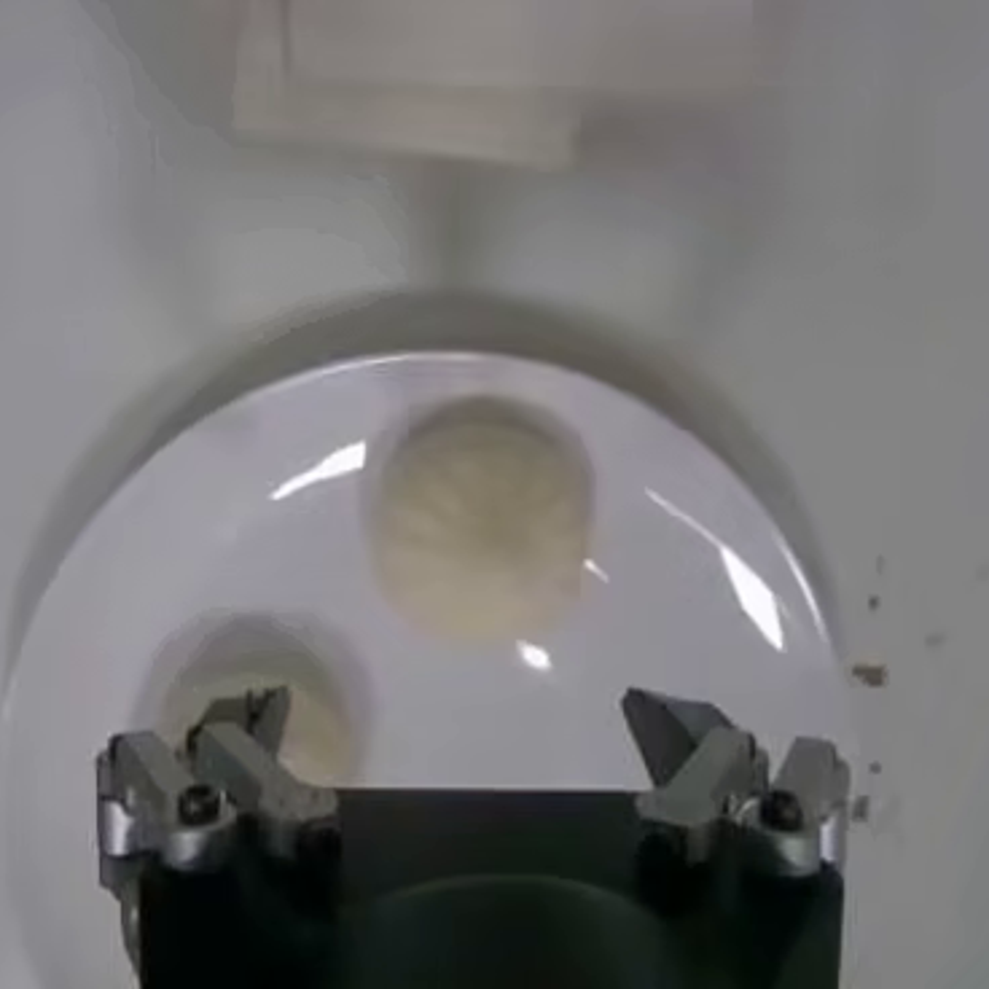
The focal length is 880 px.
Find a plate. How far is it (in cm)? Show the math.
Position in the image: (213, 579)
Edge pixels: (3, 741), (765, 513)
Size in the image = √((765 − 3)² + (741 − 513)²) = 795 px
Physical size ≈ 28.3 cm
Depth = focal length × physical size ÷ size in the image = 880 × 28.3 ÷ 795 = 31.3 cm
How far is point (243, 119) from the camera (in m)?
0.32
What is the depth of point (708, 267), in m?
0.34
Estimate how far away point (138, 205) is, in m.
0.32
